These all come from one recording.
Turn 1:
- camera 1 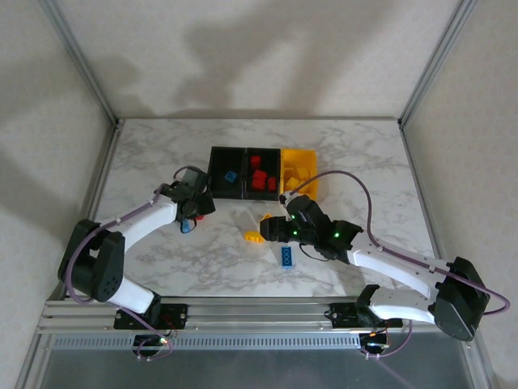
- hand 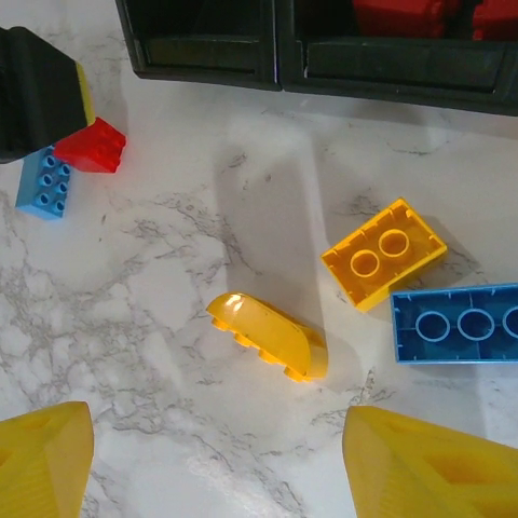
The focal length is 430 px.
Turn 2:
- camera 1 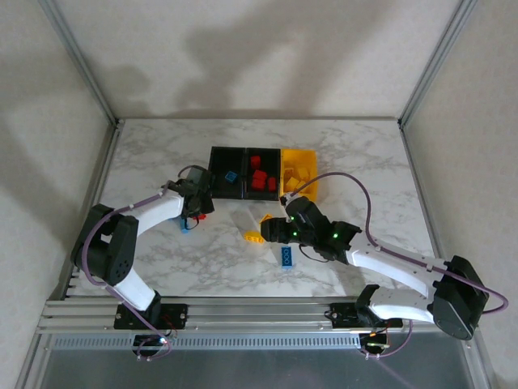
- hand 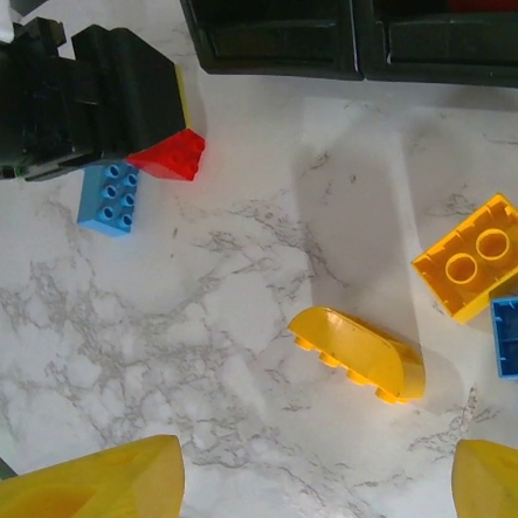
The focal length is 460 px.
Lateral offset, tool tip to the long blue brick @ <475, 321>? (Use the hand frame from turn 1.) Right 4.2 inches.
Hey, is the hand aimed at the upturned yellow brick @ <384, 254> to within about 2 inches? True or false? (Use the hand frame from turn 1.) False.
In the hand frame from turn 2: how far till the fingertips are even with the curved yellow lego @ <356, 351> 3.9 inches.
